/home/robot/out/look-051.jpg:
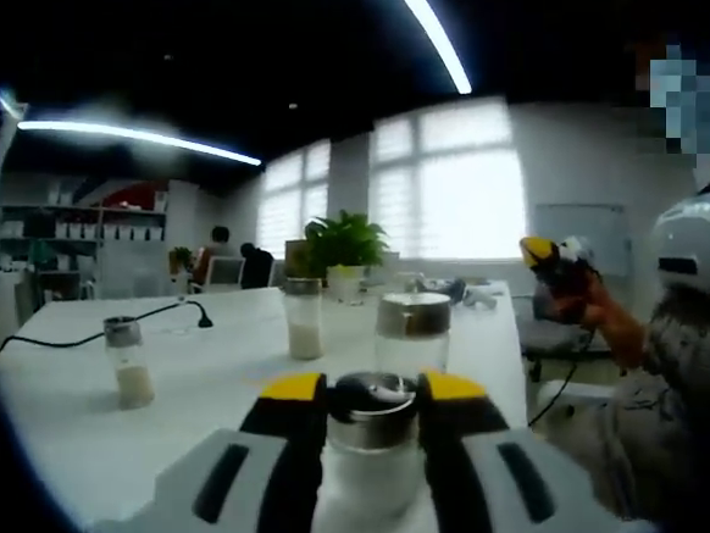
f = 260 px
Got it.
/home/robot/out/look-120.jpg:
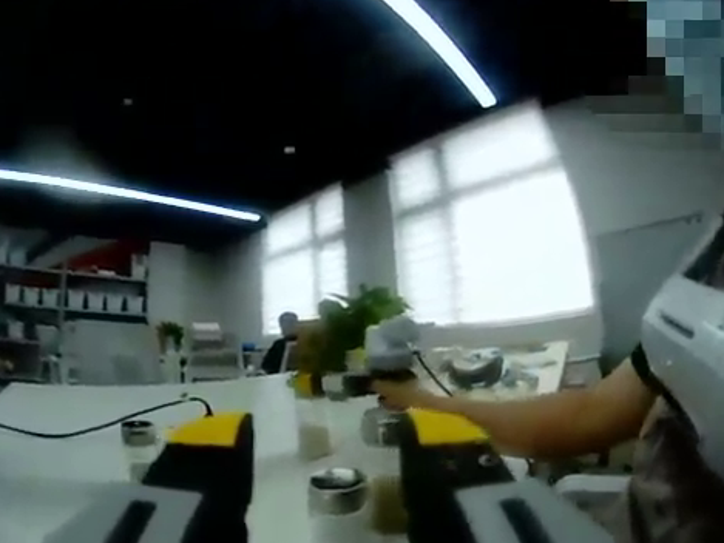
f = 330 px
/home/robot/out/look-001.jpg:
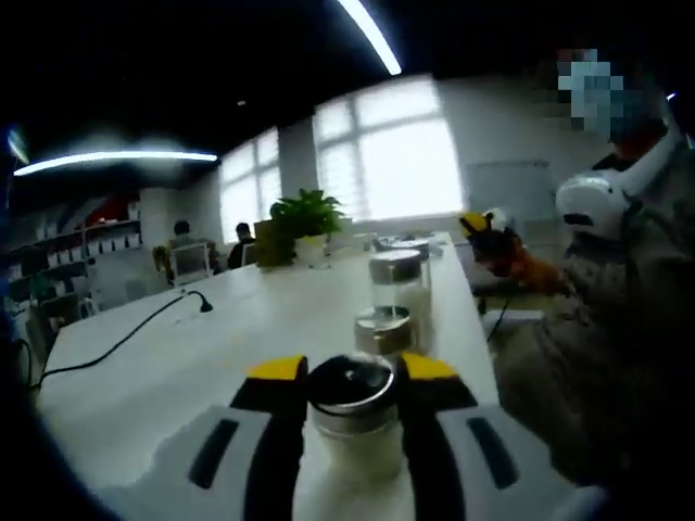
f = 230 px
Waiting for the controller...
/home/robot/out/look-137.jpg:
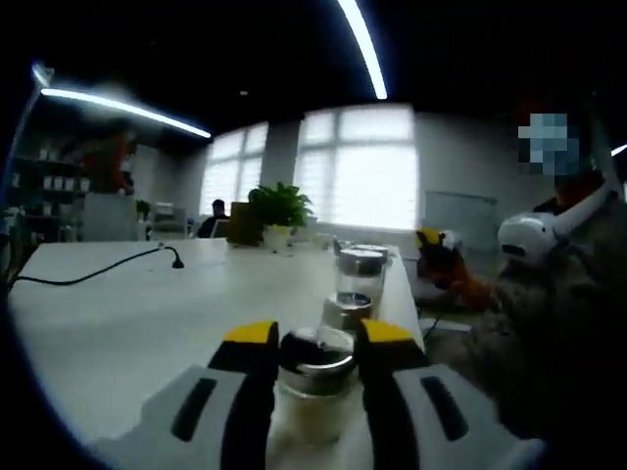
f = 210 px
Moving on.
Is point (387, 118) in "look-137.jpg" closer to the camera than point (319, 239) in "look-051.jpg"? No.
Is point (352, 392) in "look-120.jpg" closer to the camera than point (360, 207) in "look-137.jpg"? Yes.
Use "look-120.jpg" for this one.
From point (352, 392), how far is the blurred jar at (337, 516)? Roughly 24.9 centimeters.
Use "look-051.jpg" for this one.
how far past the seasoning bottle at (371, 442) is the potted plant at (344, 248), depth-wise Roughly 98.4 centimeters.
